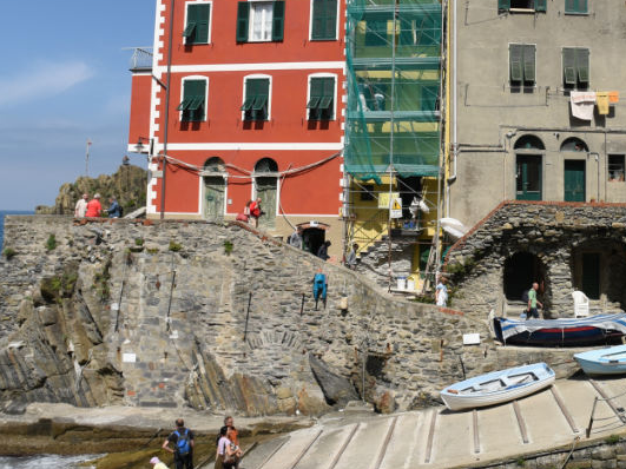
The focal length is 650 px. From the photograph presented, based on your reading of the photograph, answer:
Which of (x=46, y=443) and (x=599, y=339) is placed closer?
(x=599, y=339)

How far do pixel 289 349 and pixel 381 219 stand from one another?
7120 mm

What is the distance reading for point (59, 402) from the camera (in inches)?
1100

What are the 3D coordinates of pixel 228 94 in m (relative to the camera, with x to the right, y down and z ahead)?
(-3.52, -6.33, 30.63)

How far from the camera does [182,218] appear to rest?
28.6 m

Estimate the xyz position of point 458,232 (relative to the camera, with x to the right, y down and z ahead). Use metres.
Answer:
(5.76, -0.07, 25.33)

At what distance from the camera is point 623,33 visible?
84.2ft

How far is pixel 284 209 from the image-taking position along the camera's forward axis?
29.7m

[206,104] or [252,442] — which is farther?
[206,104]

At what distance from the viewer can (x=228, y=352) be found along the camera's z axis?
83.8ft

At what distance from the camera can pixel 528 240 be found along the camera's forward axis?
2388 cm

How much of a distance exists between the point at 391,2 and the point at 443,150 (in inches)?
273

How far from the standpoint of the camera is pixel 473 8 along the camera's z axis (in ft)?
88.1

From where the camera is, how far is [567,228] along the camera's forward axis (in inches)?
924

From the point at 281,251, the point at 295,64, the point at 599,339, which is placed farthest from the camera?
the point at 295,64

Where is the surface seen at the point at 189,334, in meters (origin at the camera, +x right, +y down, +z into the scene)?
(-4.17, 3.54, 26.15)

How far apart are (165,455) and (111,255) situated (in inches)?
330

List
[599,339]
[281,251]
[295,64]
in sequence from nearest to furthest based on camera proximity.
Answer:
[599,339] → [281,251] → [295,64]

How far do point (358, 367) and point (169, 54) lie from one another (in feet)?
55.9

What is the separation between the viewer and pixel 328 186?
29.0 m

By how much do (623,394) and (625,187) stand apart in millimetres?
11827

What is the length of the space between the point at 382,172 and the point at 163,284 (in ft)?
30.5
